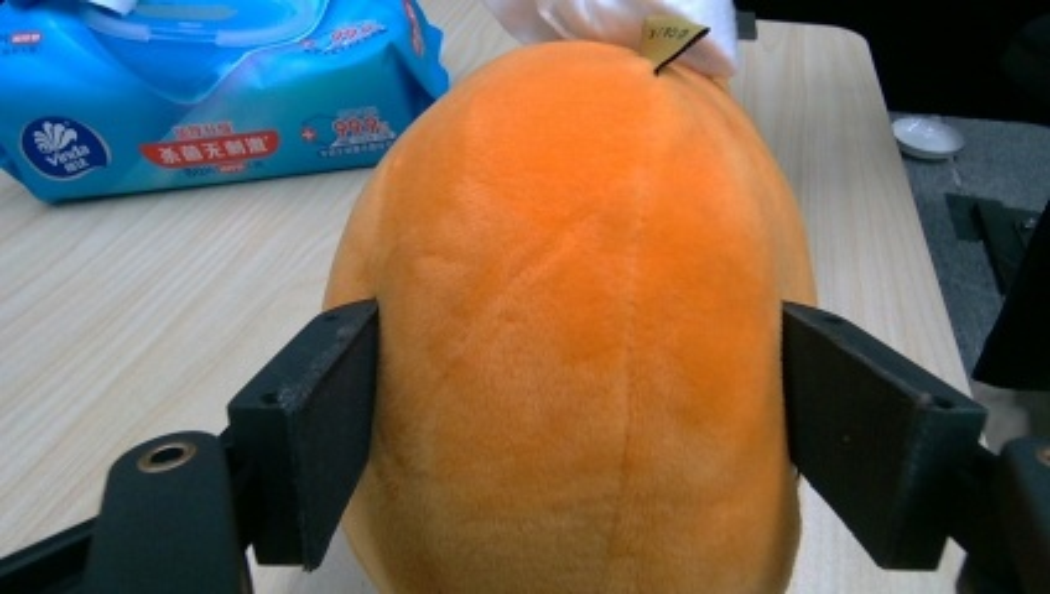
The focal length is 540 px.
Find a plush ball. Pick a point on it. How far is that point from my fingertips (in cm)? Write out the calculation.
Where the fingertips would meet: at (570, 333), depth ≈ 11.4 cm
Plush ball: at (573, 243), depth ≈ 7.7 cm
Ahead = object depth - fingertip depth = 7.7 - 11.4 = -3.7 cm
Right of the fingertips ≈ -0.3 cm
Down from the fingertips ≈ -1.5 cm
Distance = √(ahead² + right² + down²) = √((-3.7)² + (-0.3)² + (-1.5)²) = 4.0 cm
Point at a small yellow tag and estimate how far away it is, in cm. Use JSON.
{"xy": [672, 33], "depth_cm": 9.5}
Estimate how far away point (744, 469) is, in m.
0.076
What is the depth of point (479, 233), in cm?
7.9
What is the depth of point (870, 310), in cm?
20.6
